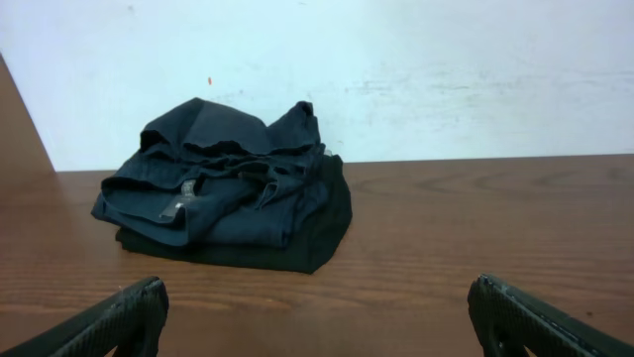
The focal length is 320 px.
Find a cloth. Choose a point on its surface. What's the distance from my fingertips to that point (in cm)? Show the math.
Where the fingertips would meet: at (316, 292), depth ≈ 9.5 cm
Cloth: at (214, 184), depth ≈ 38.3 cm
Ahead = object depth − fingertip depth = 38.3 − 9.5 = 28.8 cm
Right of the fingertips ≈ -12.4 cm
Down from the fingertips ≈ -2.7 cm
Straight-line distance = √(ahead² + right² + down²) = √(28.8² + (-12.4)² + (-2.7)²) = 31.5 cm
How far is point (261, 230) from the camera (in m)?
0.352
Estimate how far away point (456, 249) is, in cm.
39.9
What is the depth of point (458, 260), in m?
0.381
